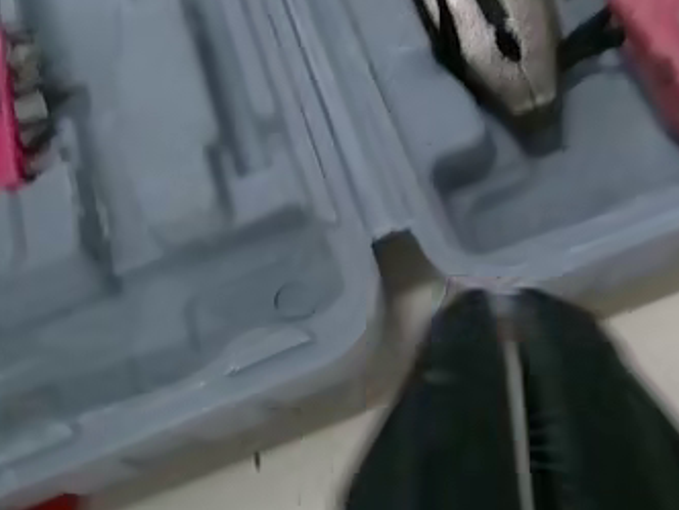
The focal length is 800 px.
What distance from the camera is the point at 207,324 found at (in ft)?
0.49

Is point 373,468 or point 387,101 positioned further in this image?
point 387,101

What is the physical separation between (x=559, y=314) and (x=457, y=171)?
7.2 centimetres

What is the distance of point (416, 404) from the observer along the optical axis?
76mm

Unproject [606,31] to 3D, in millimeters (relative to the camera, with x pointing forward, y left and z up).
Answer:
(158, -55, 46)

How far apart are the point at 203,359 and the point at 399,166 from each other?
0.05 meters

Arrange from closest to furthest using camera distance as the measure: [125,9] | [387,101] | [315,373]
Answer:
1. [315,373]
2. [387,101]
3. [125,9]

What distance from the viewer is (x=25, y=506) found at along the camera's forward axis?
14.0 centimetres

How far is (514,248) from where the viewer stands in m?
0.14

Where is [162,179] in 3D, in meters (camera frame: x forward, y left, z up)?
(0.169, 0.036, 0.016)

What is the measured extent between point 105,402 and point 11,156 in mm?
64

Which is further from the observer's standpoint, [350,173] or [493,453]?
[350,173]

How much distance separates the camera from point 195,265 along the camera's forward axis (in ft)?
0.52

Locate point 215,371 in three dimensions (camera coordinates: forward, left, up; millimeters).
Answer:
(137, 21, -20)

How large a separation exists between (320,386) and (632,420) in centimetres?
7.4

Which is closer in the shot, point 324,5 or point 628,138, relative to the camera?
point 628,138

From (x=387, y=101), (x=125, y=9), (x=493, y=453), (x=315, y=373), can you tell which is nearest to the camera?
(x=493, y=453)

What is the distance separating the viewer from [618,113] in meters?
0.15

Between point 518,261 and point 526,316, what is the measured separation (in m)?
0.05

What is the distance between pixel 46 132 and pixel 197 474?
3.51 inches

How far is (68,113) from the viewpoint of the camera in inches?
7.44

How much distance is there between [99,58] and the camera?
0.19 meters

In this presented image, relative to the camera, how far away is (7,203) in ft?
0.57
